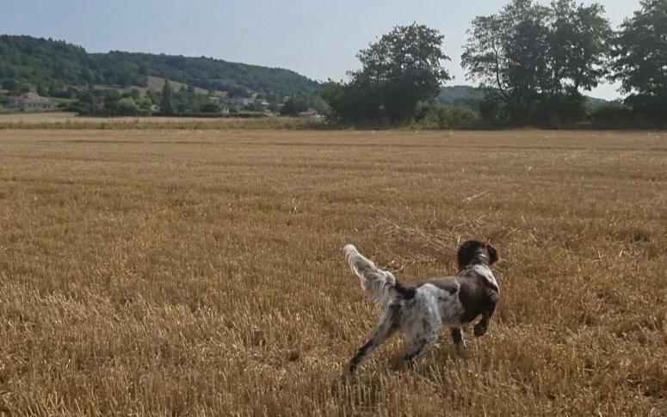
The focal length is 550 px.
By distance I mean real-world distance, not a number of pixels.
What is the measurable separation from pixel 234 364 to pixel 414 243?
4342mm

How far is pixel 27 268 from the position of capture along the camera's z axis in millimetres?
7168

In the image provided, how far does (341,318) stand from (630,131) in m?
48.6

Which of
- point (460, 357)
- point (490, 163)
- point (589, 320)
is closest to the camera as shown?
point (460, 357)

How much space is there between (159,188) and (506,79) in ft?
208

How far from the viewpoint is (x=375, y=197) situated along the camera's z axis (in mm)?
12469

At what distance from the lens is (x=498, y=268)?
22.6ft

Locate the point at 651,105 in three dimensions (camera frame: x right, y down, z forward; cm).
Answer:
(3392, -1103, 5828)

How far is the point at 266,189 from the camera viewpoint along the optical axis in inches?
539

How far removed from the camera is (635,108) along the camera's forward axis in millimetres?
59344

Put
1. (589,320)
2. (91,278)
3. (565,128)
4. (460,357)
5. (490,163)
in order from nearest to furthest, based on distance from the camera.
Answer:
(460,357) → (589,320) → (91,278) → (490,163) → (565,128)

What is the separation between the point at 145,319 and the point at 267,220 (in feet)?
16.7

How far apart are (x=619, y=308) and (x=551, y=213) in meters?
5.12

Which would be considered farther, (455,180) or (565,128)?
(565,128)

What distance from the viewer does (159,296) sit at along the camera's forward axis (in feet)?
20.2

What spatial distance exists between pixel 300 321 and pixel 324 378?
1196 mm

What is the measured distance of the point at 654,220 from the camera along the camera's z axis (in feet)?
31.3

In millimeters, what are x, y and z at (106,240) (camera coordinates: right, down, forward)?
(-3630, 509, 8719)

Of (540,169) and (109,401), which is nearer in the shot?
(109,401)

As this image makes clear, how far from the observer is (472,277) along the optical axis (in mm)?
4512

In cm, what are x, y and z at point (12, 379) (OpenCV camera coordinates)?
(-249, 133, 424)

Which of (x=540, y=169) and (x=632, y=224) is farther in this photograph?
(x=540, y=169)

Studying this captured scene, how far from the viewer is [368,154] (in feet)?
82.9
